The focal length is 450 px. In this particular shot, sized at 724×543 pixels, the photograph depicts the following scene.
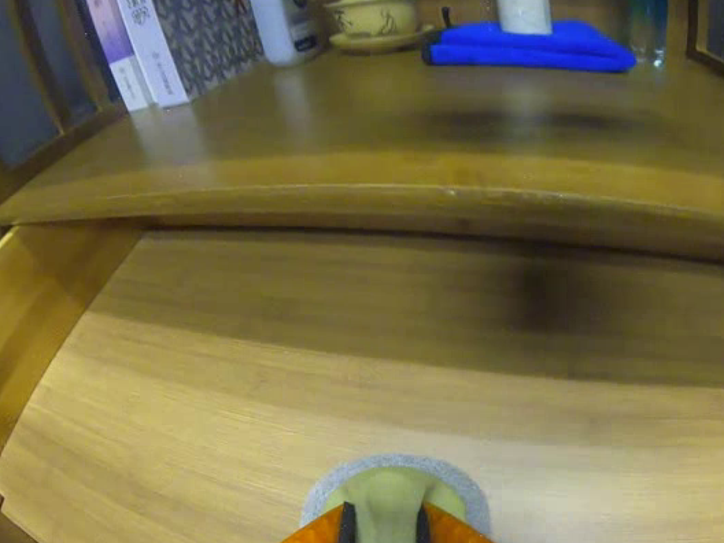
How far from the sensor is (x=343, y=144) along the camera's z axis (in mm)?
187

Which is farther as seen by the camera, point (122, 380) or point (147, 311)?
point (147, 311)

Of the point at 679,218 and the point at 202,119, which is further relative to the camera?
the point at 202,119

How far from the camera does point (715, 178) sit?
0.429 ft

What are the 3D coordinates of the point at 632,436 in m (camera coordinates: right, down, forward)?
(0.124, 0.083, 0.164)

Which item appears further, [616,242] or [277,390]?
[616,242]

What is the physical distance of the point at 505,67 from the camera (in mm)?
260

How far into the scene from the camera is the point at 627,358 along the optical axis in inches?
7.76

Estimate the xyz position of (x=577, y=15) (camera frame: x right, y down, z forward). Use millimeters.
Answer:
(207, -304, 340)

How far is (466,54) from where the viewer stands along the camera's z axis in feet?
0.868

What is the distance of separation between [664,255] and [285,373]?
253 mm

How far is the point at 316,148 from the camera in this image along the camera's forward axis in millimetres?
188

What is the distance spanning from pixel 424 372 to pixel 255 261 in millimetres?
159

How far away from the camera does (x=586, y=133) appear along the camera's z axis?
6.59 inches

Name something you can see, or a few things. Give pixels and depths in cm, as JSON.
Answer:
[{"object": "open wooden drawer", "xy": [398, 385], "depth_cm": 21.3}, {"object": "saucer", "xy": [379, 43], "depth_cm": 31.8}, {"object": "folded blue cloth", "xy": [531, 45], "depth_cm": 25.2}]

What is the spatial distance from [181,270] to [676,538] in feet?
1.186

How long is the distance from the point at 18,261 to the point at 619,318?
0.392m

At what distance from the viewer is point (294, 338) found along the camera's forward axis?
0.824ft
